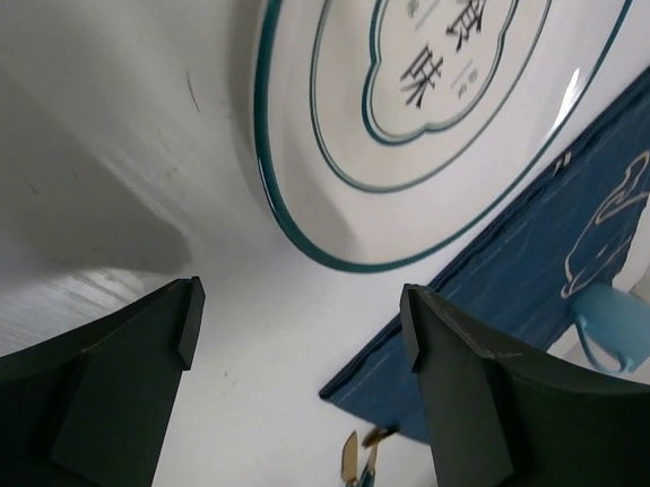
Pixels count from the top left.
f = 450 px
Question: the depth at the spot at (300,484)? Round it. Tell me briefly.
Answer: Somewhere near 15 inches.

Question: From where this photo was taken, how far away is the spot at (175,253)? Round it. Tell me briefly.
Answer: Around 6 inches.

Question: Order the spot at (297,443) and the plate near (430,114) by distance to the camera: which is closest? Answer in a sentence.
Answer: The plate near (430,114) is nearer the lens.

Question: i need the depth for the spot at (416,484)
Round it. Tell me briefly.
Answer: Looks like 29 inches.

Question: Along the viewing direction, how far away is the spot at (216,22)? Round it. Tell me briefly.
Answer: Roughly 4 inches.

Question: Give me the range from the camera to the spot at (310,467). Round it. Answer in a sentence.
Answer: That's 14 inches.

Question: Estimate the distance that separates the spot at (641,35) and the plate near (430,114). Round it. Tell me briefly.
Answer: Best guess: 7 inches.

